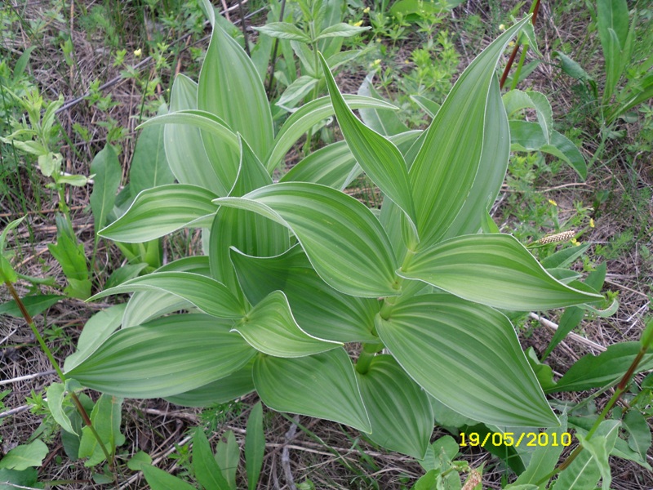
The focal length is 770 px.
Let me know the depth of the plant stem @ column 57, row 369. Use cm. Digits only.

64

